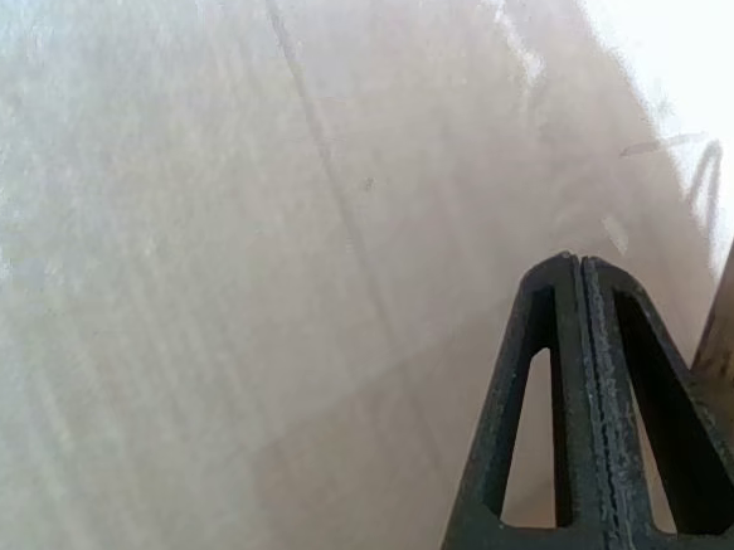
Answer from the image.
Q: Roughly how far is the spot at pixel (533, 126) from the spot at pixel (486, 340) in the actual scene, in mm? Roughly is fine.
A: 116
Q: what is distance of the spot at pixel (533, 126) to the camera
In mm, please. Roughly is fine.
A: 414
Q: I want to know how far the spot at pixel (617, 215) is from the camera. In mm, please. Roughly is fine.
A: 423
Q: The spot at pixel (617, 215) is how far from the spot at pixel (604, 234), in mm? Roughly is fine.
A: 15
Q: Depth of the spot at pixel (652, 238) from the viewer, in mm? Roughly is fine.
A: 431
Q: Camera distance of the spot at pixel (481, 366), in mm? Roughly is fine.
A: 373
